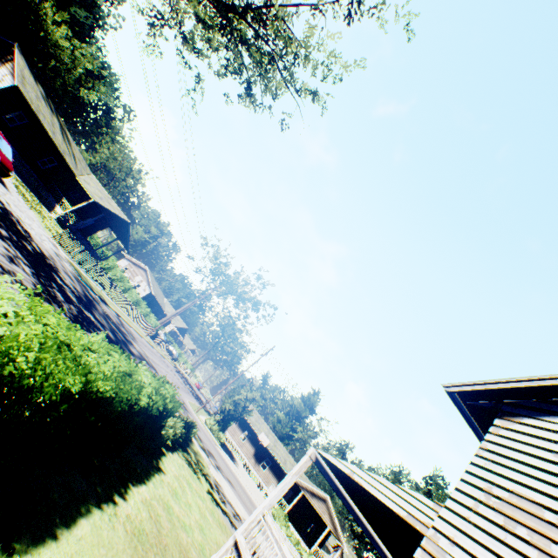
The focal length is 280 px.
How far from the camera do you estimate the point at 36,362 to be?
2865 millimetres

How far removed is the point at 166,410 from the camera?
7.92 metres

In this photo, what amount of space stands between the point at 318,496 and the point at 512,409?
39.8 meters

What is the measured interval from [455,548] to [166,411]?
7.14m

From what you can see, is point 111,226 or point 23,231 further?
point 111,226

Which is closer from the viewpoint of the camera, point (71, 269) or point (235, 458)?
point (71, 269)

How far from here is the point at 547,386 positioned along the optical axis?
6.34 m

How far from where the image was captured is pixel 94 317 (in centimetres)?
1596

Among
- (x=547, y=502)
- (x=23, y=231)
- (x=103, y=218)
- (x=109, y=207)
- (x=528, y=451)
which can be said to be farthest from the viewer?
(x=103, y=218)

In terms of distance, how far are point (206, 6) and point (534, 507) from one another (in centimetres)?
2487

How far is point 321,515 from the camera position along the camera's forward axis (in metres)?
36.3

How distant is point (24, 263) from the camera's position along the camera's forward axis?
10.9 m

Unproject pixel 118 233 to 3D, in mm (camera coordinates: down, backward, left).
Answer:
(-6209, -37844, 21819)

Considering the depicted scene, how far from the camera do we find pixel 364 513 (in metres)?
9.84

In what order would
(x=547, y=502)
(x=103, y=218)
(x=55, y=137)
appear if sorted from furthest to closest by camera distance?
(x=103, y=218), (x=55, y=137), (x=547, y=502)

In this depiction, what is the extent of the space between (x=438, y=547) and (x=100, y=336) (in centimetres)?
736

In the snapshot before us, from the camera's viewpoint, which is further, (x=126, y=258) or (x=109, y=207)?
(x=126, y=258)

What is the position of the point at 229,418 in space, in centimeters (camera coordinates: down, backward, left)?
(1799, -3588, 633)

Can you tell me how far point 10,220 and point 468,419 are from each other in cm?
1991

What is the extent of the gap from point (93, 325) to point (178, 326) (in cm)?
5302

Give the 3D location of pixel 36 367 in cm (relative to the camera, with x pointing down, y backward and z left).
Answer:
(93, -294, 256)

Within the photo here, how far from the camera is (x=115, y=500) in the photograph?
233 inches

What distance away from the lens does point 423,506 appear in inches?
243
